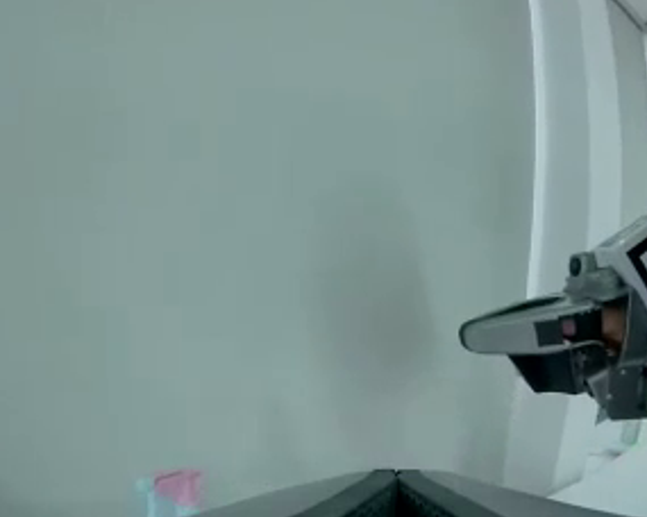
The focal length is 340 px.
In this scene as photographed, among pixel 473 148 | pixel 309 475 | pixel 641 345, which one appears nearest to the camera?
pixel 641 345

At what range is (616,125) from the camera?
30.53 inches

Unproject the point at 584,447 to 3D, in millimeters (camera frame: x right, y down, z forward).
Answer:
(805, 586, 775)

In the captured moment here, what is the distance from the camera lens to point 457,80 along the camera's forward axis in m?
0.775

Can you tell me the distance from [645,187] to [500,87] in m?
1.047

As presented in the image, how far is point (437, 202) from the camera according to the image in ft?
2.496

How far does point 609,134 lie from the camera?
760 millimetres

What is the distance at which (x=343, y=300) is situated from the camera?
2.252ft

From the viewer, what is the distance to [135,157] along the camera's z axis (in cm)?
55.0

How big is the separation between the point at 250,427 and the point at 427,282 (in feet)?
1.622

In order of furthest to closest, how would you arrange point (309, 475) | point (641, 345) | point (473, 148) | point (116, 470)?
point (473, 148) > point (309, 475) > point (116, 470) > point (641, 345)

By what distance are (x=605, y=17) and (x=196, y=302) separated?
141.2 cm

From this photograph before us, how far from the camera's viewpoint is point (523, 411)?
2.804ft

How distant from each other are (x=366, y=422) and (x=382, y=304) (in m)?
0.275

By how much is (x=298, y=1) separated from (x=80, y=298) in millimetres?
679

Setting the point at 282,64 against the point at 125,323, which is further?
the point at 282,64

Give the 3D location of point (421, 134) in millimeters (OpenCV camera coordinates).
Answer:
(212, -284, 740)

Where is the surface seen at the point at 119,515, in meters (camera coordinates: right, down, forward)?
(-0.425, 0.484, 0.529)

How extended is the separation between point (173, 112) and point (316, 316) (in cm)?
45.0

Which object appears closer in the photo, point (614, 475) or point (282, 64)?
point (282, 64)

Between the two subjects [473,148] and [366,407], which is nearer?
[366,407]

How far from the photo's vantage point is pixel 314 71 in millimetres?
650

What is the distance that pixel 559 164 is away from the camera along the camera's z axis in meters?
0.808
